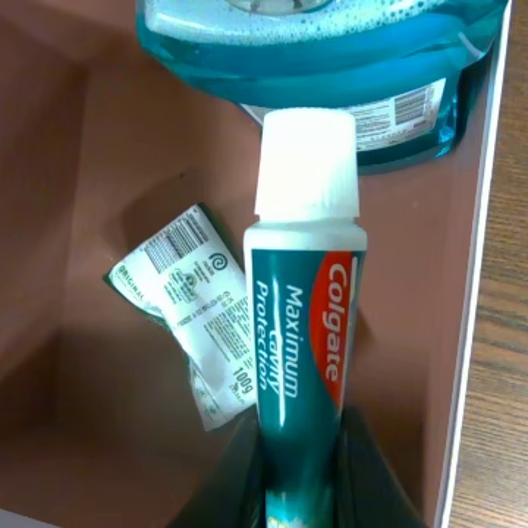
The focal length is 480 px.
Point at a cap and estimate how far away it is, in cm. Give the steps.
Position in the image: (307, 181)
Edges: (307, 109), (307, 219)
Size in pixels = 219 - 109 = 110 px
True size: about 1.8 cm
Depth = focal length * true size / size in pixels = 480 * 1.8 / 110 = 7.9 cm
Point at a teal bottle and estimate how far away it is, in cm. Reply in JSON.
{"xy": [368, 57], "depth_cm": 9.6}
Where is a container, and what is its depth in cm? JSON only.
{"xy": [37, 423], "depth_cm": 24.2}
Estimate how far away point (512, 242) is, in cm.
20.2
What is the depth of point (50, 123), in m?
0.228
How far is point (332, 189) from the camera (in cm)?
7.4
